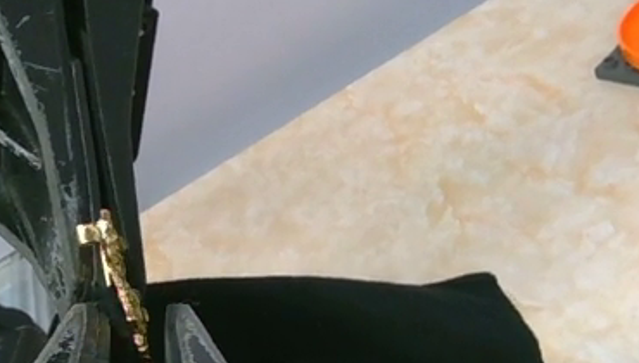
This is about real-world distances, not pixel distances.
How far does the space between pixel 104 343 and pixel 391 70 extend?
64.9 cm

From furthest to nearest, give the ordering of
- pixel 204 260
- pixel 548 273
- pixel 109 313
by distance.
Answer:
1. pixel 204 260
2. pixel 548 273
3. pixel 109 313

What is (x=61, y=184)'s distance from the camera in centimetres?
14.8

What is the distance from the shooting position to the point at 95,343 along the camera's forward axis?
11.3cm

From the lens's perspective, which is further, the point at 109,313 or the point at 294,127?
the point at 294,127

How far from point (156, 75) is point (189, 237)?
17.7 centimetres

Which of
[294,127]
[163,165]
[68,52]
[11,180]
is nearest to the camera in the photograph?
[68,52]

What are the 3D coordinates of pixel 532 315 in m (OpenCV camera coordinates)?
(0.127, 0.083, 0.491)

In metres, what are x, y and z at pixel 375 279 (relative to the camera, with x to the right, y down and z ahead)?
(0.038, 0.071, 0.560)

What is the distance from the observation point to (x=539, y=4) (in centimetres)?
72.2

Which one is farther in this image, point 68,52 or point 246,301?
point 246,301

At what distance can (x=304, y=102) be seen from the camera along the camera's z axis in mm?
821

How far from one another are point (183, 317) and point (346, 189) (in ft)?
1.70

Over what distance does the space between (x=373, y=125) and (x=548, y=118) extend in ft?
0.48

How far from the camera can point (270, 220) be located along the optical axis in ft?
2.15

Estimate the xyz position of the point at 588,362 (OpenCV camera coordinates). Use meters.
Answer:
(0.147, 0.103, 0.456)

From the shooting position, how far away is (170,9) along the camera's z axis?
71.7 centimetres

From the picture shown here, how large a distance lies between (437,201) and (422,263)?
6.0 centimetres

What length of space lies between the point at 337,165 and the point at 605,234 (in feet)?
0.76

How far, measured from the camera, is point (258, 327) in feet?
0.64

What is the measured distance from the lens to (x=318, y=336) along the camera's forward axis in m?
0.20

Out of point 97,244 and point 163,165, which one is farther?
point 163,165

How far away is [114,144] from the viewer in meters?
0.16
